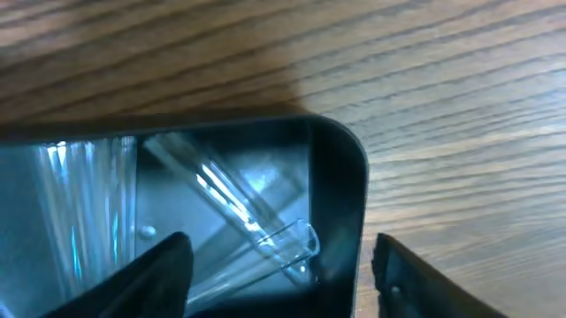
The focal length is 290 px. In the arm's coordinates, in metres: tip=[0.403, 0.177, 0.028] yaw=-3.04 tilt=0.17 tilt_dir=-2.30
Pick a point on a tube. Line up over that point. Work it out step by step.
Tube: pixel (252, 212)
Going straight down, the gripper lands at: (272, 194)
Error right in the picture ≈ -0.010 m
Error up in the picture ≈ -0.010 m
Picture right, in the arm's axes = (cos(yaw), sin(yaw)) = (cos(-3.04), sin(-3.04)) = (-0.995, -0.101)
Picture up, in the arm's axes = (-sin(yaw), cos(yaw)) = (0.101, -0.995)
Move = error right × picture right + error up × picture up = -0.010 × (-0.995, -0.101) + (-0.010) × (0.101, -0.995) = (0.009, 0.011) m
New position = tip + move = (0.403, 0.177) + (0.009, 0.011) = (0.412, 0.188) m
Length of the move = √(0.009² + 0.011²) = 0.014 m
Already lined up (within 0.02 m)? 0.014 < 0.02, so yes
